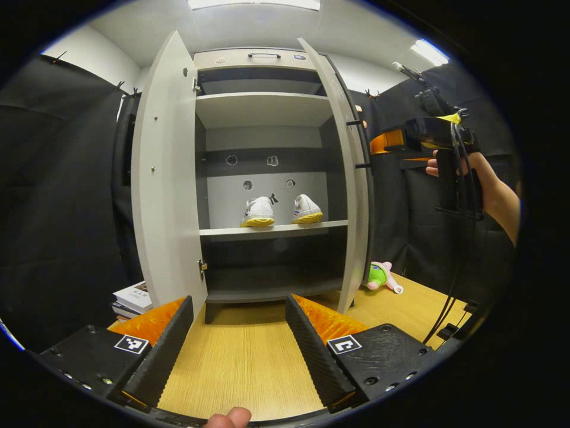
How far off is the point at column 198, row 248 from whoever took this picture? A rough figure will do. That's 42 cm.
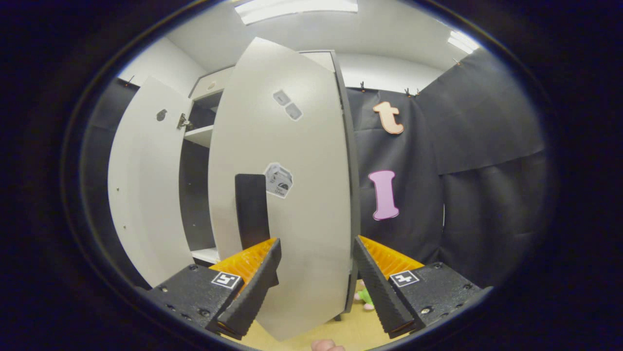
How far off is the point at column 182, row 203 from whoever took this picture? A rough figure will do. That's 36 cm.
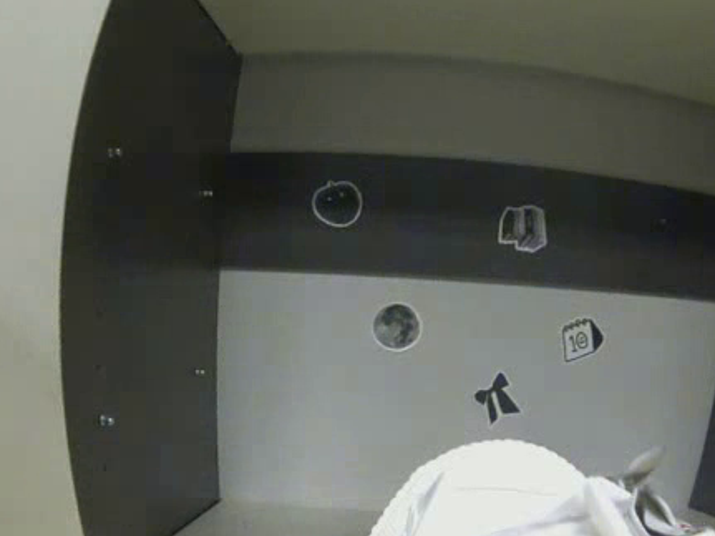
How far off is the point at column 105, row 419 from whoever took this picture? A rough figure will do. That's 24 cm.
